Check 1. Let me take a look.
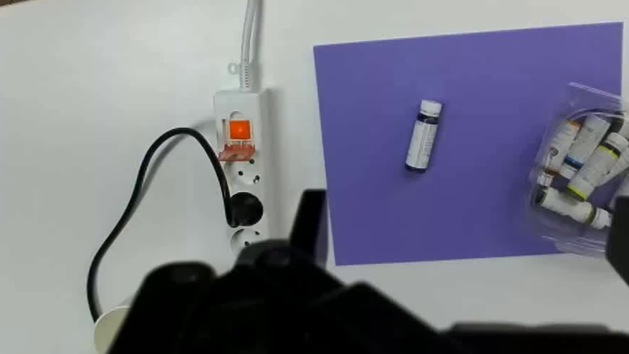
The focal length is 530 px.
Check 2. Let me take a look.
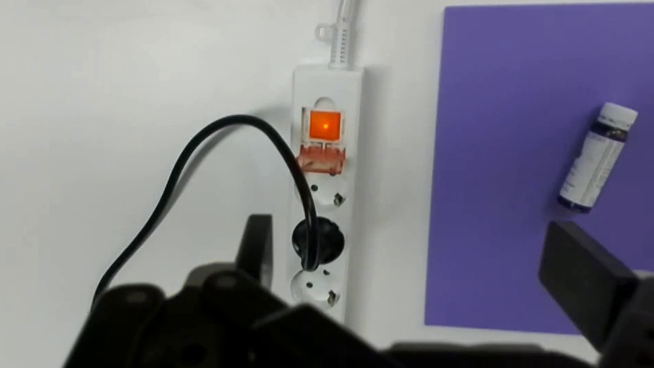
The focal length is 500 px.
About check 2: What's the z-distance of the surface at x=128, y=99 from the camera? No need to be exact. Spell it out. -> Forty centimetres
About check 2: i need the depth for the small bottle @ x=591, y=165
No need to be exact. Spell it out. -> Thirty-six centimetres
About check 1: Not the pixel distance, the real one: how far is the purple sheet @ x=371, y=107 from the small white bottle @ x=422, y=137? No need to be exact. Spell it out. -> Seven centimetres
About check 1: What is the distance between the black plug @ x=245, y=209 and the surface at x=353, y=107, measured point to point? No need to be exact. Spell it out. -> Sixteen centimetres
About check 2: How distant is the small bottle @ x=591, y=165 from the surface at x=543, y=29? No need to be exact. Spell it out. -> Ten centimetres
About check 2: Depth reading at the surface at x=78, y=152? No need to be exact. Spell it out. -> Forty-two centimetres
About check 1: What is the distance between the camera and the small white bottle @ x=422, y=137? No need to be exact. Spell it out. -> Fifty-five centimetres
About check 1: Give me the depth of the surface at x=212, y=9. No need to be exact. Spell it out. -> Fifty-six centimetres
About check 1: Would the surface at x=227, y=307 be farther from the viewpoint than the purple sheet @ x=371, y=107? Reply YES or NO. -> NO
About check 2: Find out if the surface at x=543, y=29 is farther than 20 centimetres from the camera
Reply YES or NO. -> YES
